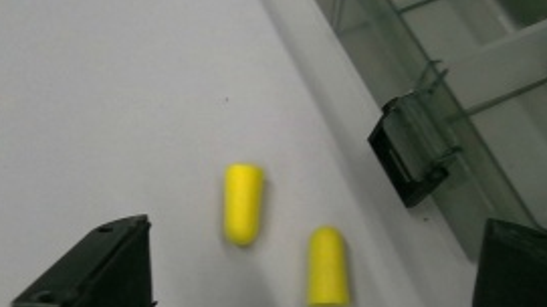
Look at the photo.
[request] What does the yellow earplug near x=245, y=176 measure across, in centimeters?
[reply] Around 1.1 centimeters, I'd say.
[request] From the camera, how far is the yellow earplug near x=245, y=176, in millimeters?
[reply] About 136 millimeters.
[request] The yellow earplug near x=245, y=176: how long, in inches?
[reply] My estimate is 1.0 inches.
